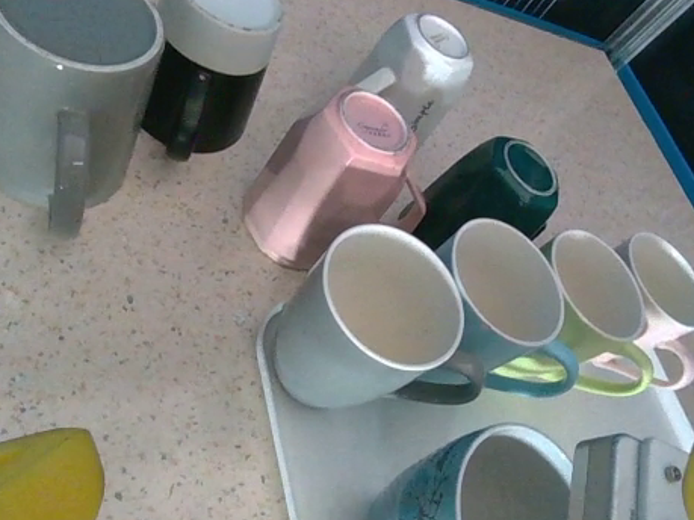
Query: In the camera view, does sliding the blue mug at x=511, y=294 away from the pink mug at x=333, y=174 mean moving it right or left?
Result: right
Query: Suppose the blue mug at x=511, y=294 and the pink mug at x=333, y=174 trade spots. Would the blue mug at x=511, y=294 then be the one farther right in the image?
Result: no
